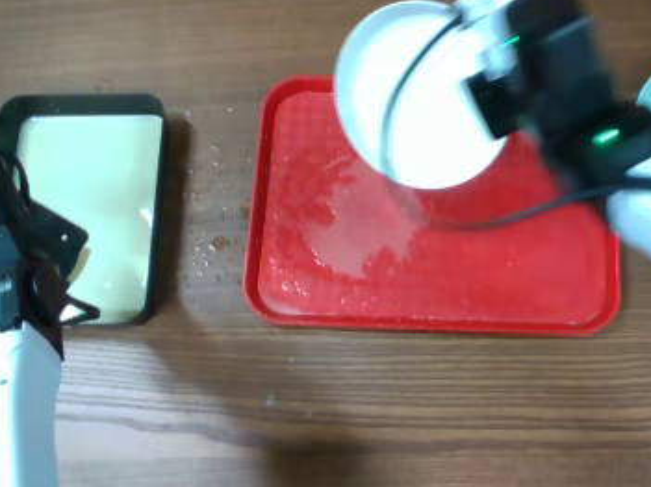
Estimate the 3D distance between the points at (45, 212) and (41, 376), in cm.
22.7
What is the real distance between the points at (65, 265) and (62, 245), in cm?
1.8
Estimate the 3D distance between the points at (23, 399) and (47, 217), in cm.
25.4
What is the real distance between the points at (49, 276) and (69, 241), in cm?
14.9
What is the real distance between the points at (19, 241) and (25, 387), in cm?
14.4
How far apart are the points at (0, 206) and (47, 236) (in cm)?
11.4
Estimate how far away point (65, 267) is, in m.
0.71
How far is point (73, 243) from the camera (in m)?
0.71
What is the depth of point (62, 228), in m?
0.70
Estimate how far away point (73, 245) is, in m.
0.71
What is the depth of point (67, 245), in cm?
70.8
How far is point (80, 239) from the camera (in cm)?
71.2
